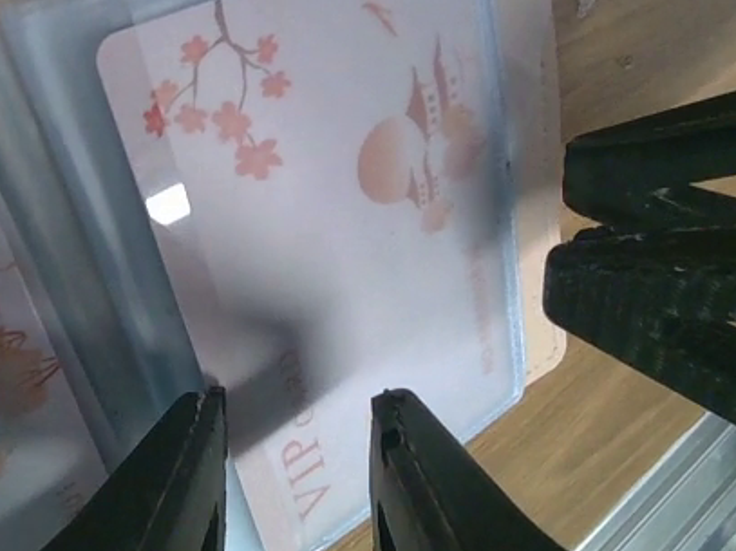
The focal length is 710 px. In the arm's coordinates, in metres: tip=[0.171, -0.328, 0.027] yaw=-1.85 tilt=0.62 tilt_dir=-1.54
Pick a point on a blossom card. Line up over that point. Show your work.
Blossom card: pixel (331, 140)
Where the gripper would land: (263, 405)
Offset right in the picture: about 0.012 m
Offset up in the picture: about 0.038 m
Picture right, in the arm's axes = (cos(yaw), sin(yaw)) = (cos(-1.85), sin(-1.85)) = (-0.276, -0.961)
Picture up, in the arm's axes = (-sin(yaw), cos(yaw)) = (0.961, -0.276)
Move = offset right * picture right + offset up * picture up = 0.012 * (-0.276, -0.961) + 0.038 * (0.961, -0.276) = (0.033, -0.022) m
Goal = tip + move = (0.171, -0.328) + (0.033, -0.022) = (0.204, -0.350) m
Distance to move = sqrt(0.033^2 + (-0.022)^2) = 0.040 m
Lined up already (within 0.02 m)? 0.040 >= 0.02, so no
